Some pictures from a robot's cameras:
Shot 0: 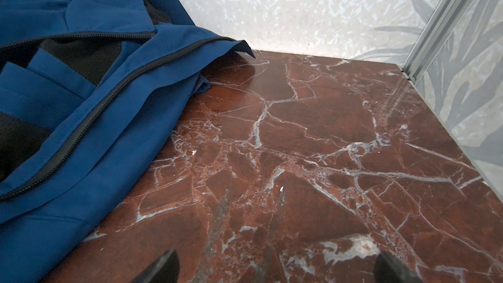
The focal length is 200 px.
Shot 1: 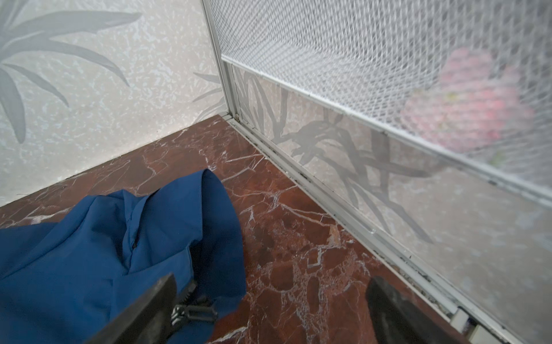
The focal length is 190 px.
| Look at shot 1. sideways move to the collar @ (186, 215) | Left 105 mm |
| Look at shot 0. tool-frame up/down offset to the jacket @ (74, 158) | Up 7 mm |
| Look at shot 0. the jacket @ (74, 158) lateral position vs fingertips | Left 161 mm |
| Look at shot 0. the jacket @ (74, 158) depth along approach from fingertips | 81 mm |
